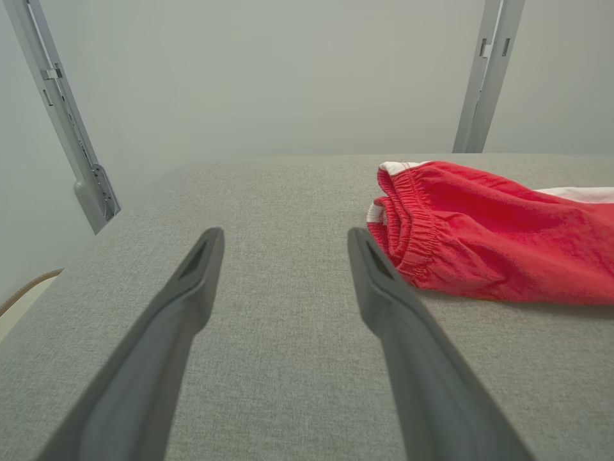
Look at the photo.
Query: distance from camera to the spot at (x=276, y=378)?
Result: Roughly 213 millimetres
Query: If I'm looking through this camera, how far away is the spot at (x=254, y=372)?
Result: Roughly 215 millimetres
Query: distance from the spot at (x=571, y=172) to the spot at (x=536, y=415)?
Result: Roughly 358 millimetres
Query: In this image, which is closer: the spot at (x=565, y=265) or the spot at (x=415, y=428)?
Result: The spot at (x=415, y=428)
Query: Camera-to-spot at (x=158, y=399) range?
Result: Roughly 59 millimetres
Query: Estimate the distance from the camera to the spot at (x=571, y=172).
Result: Roughly 427 millimetres
